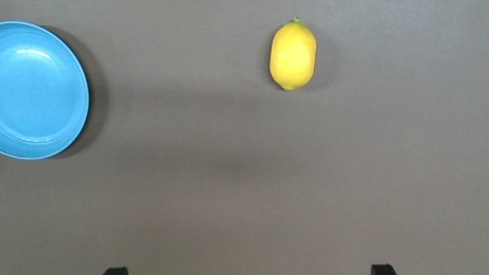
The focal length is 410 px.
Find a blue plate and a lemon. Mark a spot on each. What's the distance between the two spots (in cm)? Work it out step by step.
Blue plate: at (22, 96), depth ≈ 59.7 cm
Lemon: at (293, 46), depth ≈ 50.7 cm
Offset across the image ≈ 39.7 cm
Depth offset = 59.7 - 50.7 = 9.0 cm
Distance = sqrt(offset across the image^2 + depth offset^2) = sqrt(39.7^2 + 9.0^2) = 40.7 cm
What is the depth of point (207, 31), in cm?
57.0
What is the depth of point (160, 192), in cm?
62.3
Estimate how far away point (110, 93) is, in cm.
59.8
